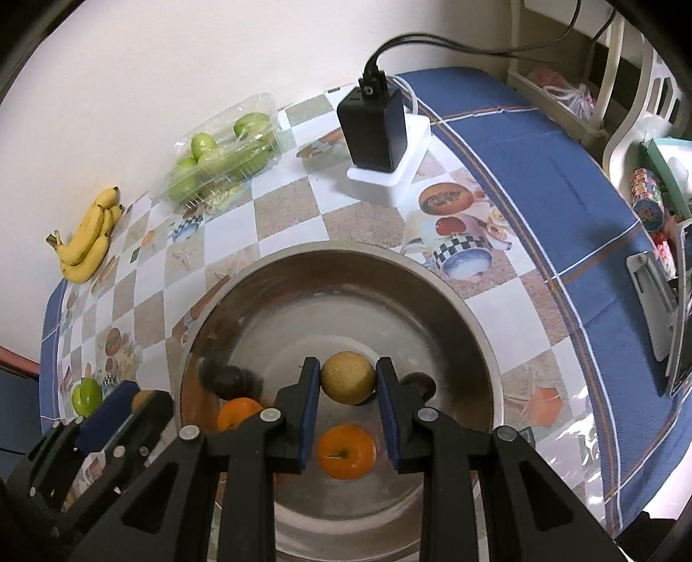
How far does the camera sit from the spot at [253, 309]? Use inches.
The spot at [253, 309] lies at roughly 8.2 inches from the camera.
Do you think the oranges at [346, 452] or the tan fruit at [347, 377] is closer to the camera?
Of the oranges at [346, 452] and the tan fruit at [347, 377], the camera is closer to the tan fruit.
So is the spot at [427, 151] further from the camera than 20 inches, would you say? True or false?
False
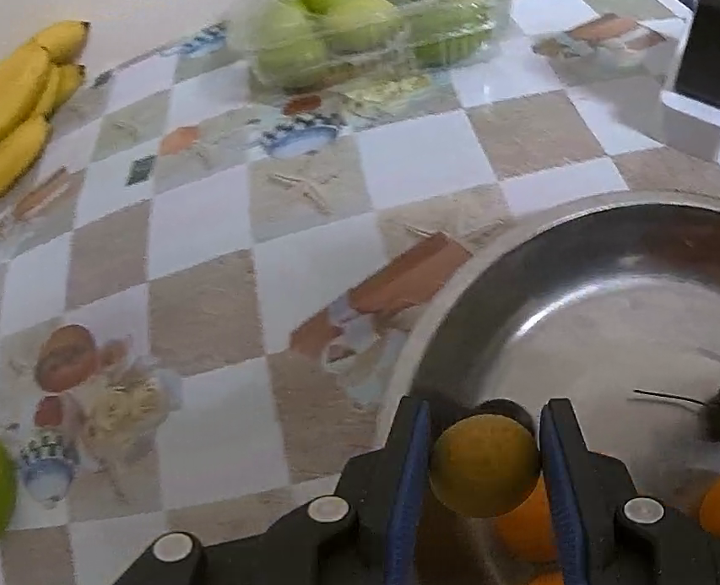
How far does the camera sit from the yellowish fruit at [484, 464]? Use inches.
The yellowish fruit at [484, 464] lies at roughly 4.2 inches from the camera.
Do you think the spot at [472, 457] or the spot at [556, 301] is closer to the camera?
Of the spot at [472, 457] and the spot at [556, 301], the camera is closer to the spot at [472, 457].
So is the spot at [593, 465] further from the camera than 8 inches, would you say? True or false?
False
